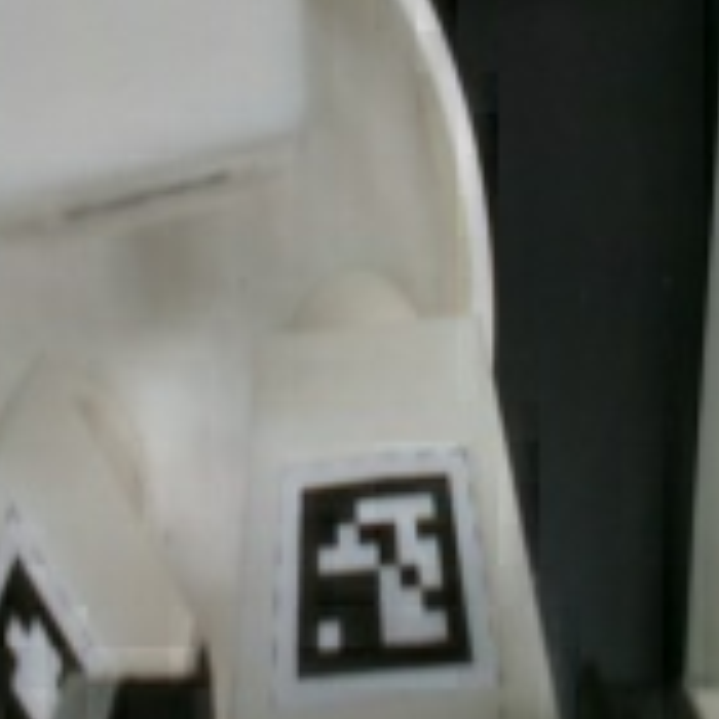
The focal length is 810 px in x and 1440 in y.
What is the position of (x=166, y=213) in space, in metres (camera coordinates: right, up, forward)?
(-0.035, 0.015, 0.147)

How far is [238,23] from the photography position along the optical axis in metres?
0.063

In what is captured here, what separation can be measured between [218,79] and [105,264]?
0.305 ft

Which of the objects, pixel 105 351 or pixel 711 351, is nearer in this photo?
pixel 105 351

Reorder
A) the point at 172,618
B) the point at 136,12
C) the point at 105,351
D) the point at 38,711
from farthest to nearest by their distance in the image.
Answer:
1. the point at 105,351
2. the point at 172,618
3. the point at 38,711
4. the point at 136,12

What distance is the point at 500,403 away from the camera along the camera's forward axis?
0.175 meters

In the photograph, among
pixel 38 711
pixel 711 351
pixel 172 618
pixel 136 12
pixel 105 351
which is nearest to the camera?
pixel 136 12

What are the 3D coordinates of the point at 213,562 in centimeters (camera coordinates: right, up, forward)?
(-2.9, -2.3, 16.1)

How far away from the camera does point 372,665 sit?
7.5 cm

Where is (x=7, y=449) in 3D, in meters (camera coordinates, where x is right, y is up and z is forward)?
(-0.048, -0.007, 0.109)

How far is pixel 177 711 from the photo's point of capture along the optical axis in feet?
0.227

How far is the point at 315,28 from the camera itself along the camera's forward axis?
0.142 metres

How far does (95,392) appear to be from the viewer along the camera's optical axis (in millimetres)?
152

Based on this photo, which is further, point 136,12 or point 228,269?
point 228,269

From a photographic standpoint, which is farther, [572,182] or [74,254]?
[572,182]

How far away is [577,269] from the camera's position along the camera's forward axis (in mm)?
173

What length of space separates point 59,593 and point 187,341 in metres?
0.049

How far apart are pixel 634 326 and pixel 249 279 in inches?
3.30

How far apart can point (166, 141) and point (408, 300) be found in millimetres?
96

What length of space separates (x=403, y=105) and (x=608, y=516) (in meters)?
0.077

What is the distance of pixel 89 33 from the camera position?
61 millimetres

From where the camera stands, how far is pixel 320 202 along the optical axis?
0.501ft
